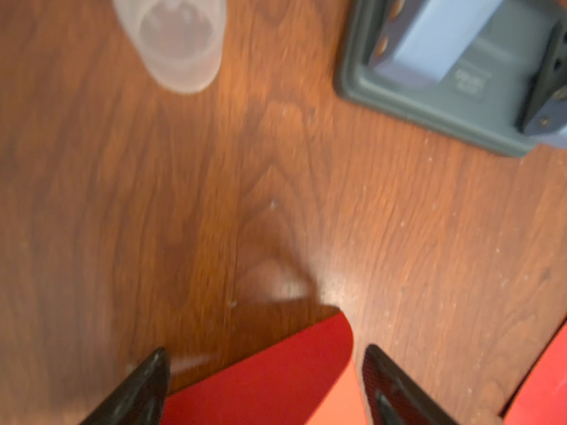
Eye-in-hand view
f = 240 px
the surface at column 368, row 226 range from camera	113 millimetres
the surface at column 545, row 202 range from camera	151 millimetres
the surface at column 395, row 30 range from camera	73 millimetres
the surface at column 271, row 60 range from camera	87 millimetres
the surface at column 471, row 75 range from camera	104 millimetres
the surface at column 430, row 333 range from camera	139 millimetres
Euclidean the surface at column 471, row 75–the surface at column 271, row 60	82 millimetres
